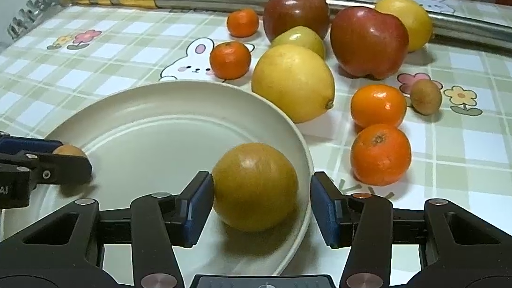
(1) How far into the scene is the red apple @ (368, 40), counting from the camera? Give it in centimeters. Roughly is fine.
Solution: Around 27 centimeters.
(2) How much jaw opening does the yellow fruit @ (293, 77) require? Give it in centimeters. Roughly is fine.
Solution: Around 6 centimeters.
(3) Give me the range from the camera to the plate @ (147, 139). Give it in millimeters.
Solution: Around 252 millimeters.
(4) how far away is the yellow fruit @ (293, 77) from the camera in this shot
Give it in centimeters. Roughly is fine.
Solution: Around 24 centimeters.
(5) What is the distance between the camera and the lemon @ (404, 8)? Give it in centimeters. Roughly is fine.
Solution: Around 31 centimeters.
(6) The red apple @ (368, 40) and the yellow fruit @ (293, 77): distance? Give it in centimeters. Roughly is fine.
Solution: Around 8 centimeters.
